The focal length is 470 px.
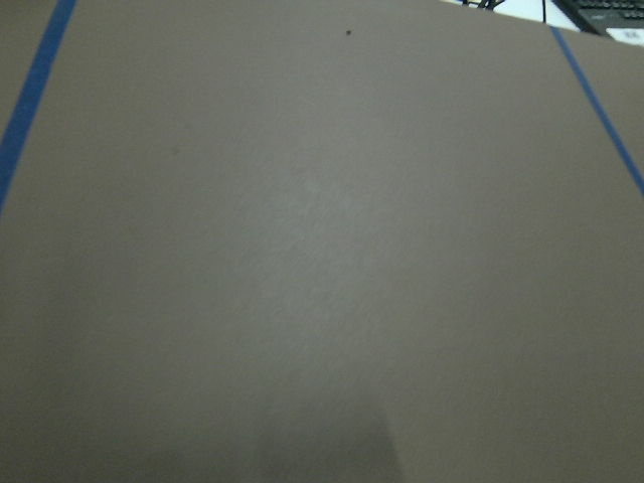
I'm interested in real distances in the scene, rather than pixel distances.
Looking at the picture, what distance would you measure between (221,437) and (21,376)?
75 mm

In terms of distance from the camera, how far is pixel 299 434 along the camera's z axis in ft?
0.586

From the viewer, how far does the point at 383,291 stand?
0.224 meters

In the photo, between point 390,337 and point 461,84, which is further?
point 461,84

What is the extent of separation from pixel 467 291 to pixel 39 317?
19.2cm

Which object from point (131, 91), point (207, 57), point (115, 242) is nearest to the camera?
point (115, 242)

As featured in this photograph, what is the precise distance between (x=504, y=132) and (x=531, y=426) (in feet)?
0.653

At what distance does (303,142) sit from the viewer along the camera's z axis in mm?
268

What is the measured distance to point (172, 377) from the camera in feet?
0.582

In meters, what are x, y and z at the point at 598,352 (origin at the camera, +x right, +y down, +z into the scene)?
(0.141, 0.058, 0.237)

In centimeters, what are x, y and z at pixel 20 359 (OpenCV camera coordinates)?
(-11.0, 4.4, 16.9)

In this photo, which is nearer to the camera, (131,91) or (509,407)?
(509,407)

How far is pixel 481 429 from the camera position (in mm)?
199

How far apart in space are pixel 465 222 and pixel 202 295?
0.496 ft

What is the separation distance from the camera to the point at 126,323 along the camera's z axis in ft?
0.604

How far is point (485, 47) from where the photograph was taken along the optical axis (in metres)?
0.381

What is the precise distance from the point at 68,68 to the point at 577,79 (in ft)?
1.244

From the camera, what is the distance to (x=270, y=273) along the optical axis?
21.3 cm

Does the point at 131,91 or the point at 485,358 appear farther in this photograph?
the point at 131,91

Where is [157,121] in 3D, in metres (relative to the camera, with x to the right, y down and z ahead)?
(-0.088, -0.063, 0.248)

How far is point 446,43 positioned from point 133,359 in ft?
1.068

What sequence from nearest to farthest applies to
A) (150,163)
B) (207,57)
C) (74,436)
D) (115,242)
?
(74,436) → (115,242) → (150,163) → (207,57)

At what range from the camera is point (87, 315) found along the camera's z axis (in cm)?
18.2
